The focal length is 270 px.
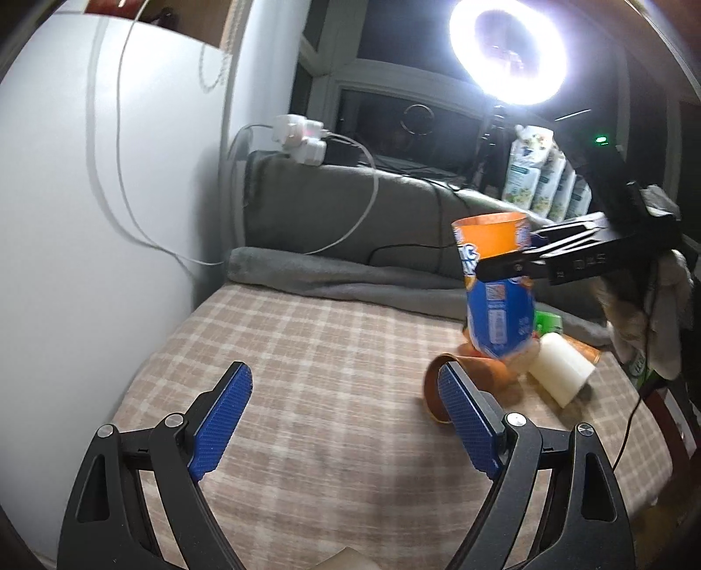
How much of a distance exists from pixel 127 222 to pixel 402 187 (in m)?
0.374

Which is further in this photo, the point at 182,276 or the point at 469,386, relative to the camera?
the point at 182,276

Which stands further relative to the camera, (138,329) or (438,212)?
(438,212)

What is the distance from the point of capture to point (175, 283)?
0.348 meters

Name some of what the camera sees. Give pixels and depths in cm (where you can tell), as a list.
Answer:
- ring light (508,48)
- cloth (307,351): 31.3 cm
- orange cup (478,377)
- grey blanket (351,281): 41.7 cm
- white cylinder (561,364): 25.9 cm

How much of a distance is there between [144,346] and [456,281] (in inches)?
19.24

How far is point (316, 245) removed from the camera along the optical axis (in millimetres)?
440

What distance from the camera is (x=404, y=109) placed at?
934mm

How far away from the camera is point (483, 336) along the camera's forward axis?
191 mm

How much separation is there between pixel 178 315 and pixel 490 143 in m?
0.604

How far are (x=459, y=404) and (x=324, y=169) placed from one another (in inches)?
14.80

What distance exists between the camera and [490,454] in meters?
0.061

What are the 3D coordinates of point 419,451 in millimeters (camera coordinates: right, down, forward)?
(69, 149, 214)

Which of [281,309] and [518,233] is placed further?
[281,309]

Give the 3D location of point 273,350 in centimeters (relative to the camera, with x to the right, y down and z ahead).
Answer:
(-8.4, 6.8, 30.4)

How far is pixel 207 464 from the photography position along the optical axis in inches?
2.50

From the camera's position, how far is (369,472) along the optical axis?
19.2 centimetres

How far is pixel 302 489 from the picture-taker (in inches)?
6.67
